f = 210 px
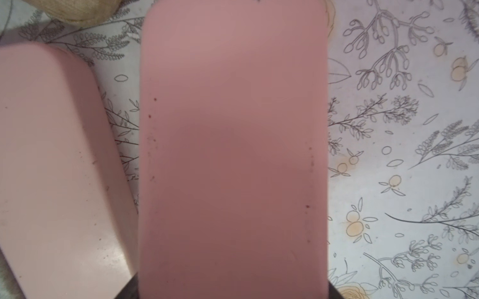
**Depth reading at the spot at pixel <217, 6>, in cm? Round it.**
Maybe 8cm.

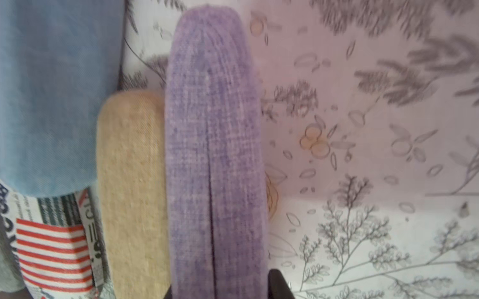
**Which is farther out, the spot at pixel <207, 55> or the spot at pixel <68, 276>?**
The spot at pixel <68, 276> is deeper.

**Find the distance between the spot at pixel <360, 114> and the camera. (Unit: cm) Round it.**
That's 12cm.

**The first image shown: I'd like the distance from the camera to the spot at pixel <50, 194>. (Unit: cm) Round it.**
I'd estimate 11cm.

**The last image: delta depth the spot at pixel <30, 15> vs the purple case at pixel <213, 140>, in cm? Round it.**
3cm behind.

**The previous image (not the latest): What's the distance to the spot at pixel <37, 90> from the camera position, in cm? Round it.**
That's 10cm.

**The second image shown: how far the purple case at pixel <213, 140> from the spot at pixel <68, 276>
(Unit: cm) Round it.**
Roughly 18cm in a straight line.

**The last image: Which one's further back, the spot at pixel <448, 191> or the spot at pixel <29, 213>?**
The spot at pixel <29, 213> is further away.

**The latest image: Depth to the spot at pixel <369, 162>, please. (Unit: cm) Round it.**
Close to 12cm.

